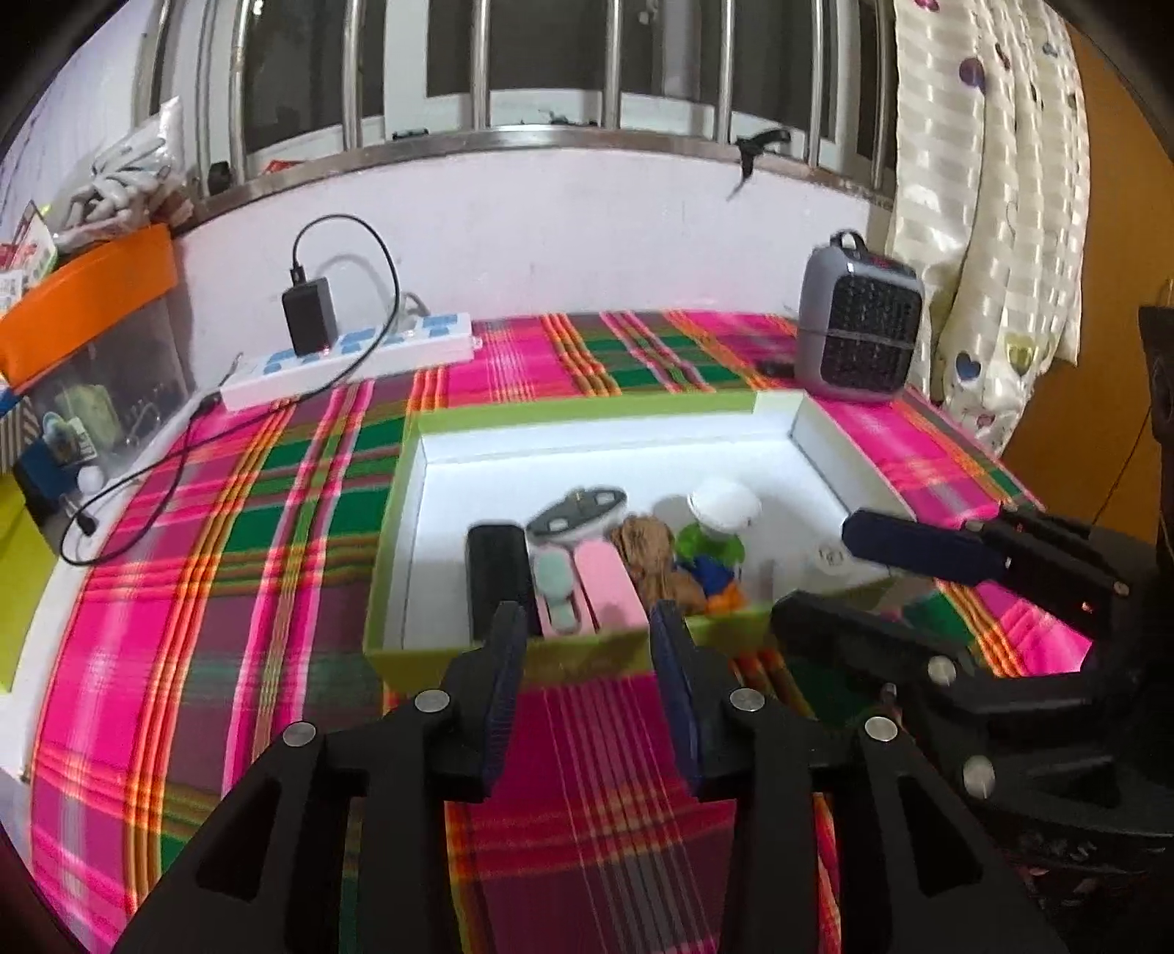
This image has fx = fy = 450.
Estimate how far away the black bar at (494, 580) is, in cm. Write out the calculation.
Real size: about 2.5 cm
Edges: (467, 583), (531, 577)
Size in pixels = sqrt((531 - 467)^2 + (583 - 577)^2) = 64 px
Depth = focal length * real size / size in pixels = 450 * 2.5 / 64 = 17.6 cm
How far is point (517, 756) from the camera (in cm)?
13.6
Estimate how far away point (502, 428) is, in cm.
24.7
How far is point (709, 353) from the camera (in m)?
0.405
